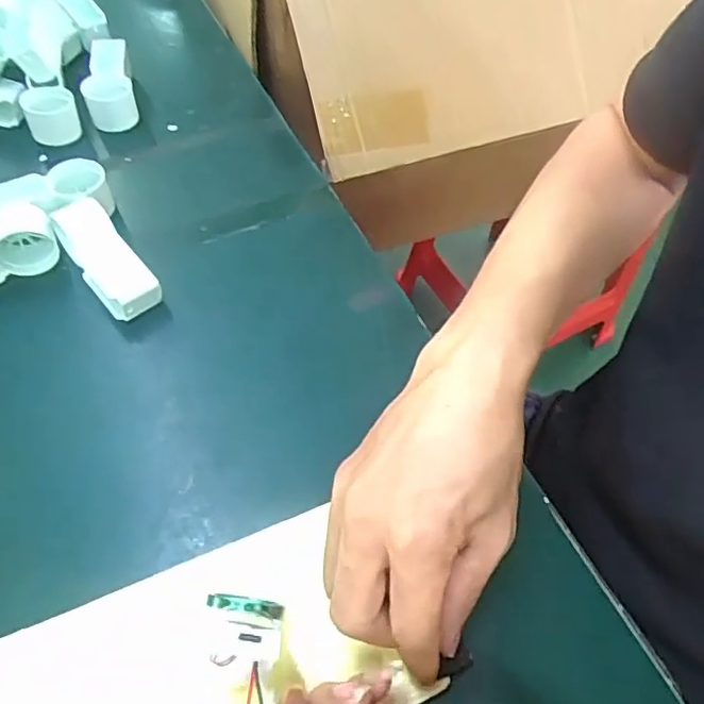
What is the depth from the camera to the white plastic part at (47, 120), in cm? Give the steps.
Edges: (24, 116), (79, 116)
Real size parallel to the image plane ≈ 4.5 cm
Size in pixels = 79 - 24 = 55 px
Focal length ≈ 600 px
Depth = focal length · real size / size in pixels = 600 · 4.5 / 55 = 49.1 cm
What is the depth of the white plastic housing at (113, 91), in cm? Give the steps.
Edges: (96, 39), (114, 133)
Real size parallel to the image plane ≈ 8.8 cm
Size in pixels = √((114 - 96)² + (133 - 39)²) = 96 px
Depth = focal length · real size / size in pixels = 600 · 8.8 / 96 = 55.0 cm
